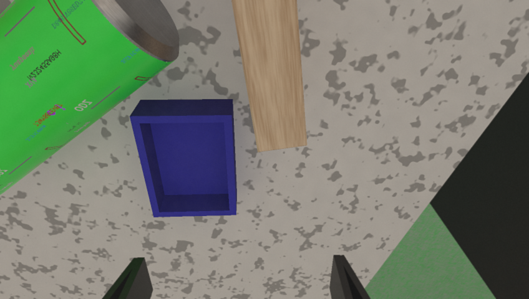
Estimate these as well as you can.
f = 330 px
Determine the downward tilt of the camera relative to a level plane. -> Around 57 degrees
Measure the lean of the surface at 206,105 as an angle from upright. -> Around 0 degrees
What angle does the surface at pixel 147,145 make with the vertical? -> Around 1 degree
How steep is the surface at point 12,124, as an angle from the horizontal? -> Around 9 degrees
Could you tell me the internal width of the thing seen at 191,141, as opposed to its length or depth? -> Around 0.043 m
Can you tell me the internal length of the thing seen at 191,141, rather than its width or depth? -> Around 0.062 m
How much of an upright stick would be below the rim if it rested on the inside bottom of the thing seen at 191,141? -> Around 0.016 m
